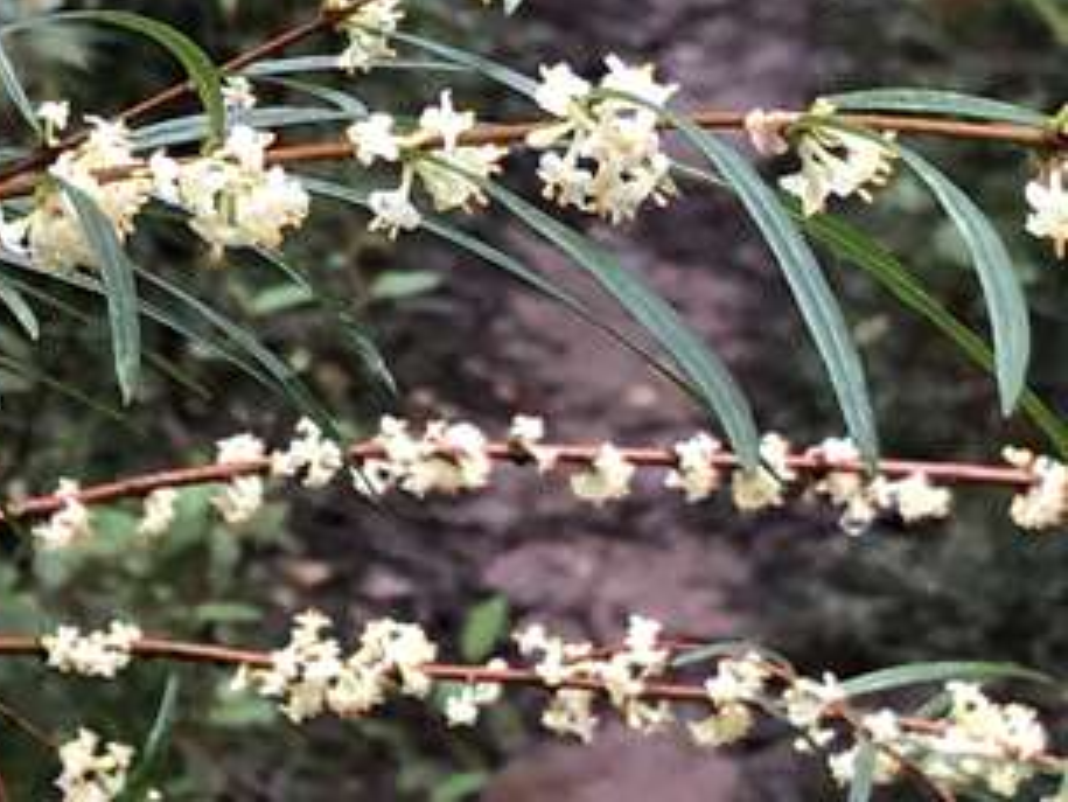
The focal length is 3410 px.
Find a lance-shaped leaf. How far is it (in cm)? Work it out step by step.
Position in the image: (800, 281)
Edges: (670, 113), (877, 453)
Apparent span = √((877 − 670)² + (453 − 113)²) = 398 px
Actual span ≈ 4.5 cm
Distance from the camera = focal length × actual span ÷ apparent span = 3410 × 4.5 ÷ 398 = 38.6 cm
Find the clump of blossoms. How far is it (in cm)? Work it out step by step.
Position in the image: (337, 670)
Edges: (232, 684), (435, 656)
Apparent span = √((435 − 232)² + (684 − 656)²) = 205 px
Actual span ≈ 2.8 cm
Distance from the camera = focal length × actual span ÷ apparent span = 3410 × 2.8 ÷ 205 = 46.6 cm
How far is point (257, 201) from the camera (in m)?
0.39
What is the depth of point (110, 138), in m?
0.40
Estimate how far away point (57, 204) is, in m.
0.39
